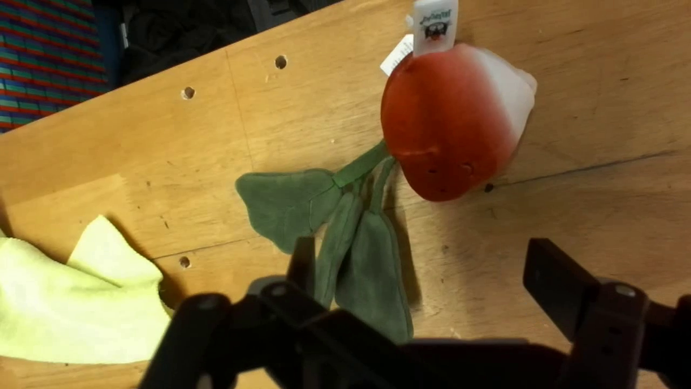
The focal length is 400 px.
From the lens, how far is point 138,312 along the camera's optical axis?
296mm

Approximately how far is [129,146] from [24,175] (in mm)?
126

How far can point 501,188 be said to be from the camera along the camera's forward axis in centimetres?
24.4

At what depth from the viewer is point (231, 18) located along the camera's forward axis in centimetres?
122.9

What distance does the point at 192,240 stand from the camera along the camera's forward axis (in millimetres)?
315

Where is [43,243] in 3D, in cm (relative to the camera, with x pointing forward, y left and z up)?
(36.4, 27.9, -4.3)

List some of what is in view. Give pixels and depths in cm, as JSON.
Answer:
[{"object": "red ball", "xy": [453, 124], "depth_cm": 17.9}, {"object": "yellow-green cloth", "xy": [81, 308], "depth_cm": 30.8}]

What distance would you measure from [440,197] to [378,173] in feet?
0.179

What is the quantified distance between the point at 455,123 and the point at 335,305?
0.141m

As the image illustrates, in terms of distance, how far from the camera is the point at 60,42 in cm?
110.1

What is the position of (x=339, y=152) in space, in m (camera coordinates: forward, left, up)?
(0.273, 0.006, 0.031)

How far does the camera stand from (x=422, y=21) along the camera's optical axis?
0.167m

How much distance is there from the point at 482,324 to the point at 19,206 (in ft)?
1.365

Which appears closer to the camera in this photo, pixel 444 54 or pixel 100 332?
pixel 444 54

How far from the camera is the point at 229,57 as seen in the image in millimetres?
293

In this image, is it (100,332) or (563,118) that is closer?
(563,118)

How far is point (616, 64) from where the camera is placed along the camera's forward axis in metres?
0.221

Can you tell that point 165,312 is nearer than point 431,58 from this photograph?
No
